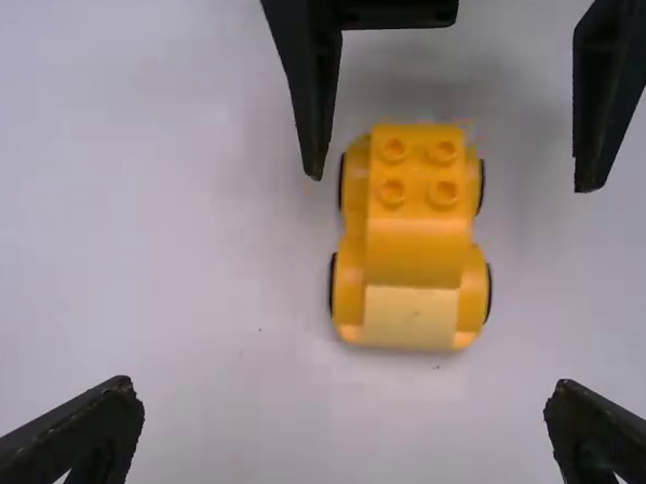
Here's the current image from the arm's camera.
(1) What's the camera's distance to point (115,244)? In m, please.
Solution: approximately 0.206 m
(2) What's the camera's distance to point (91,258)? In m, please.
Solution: approximately 0.204 m
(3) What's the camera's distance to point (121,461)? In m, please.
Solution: approximately 0.088 m
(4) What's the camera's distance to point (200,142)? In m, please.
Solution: approximately 0.226 m
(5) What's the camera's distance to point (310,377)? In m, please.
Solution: approximately 0.172 m
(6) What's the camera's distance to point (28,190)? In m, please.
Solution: approximately 0.225 m
